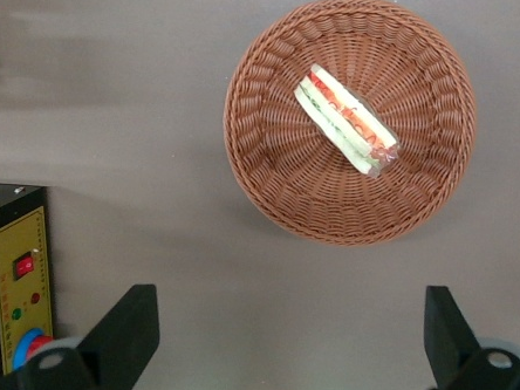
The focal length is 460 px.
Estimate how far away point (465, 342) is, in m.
0.114
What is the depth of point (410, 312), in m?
0.638
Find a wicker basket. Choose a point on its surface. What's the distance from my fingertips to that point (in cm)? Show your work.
Where the fingertips would meet: at (295, 292), depth ≈ 16.3 cm
Wicker basket: at (378, 49), depth ≈ 55.1 cm
Ahead = object depth - fingertip depth = 55.1 - 16.3 = 38.8 cm
Right of the fingertips ≈ 7.3 cm
Down from the fingertips ≈ -17.0 cm
Straight-line distance = √(ahead² + right² + down²) = √(38.8² + 7.3² + (-17.0)²) = 43.0 cm
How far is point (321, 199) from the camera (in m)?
0.592
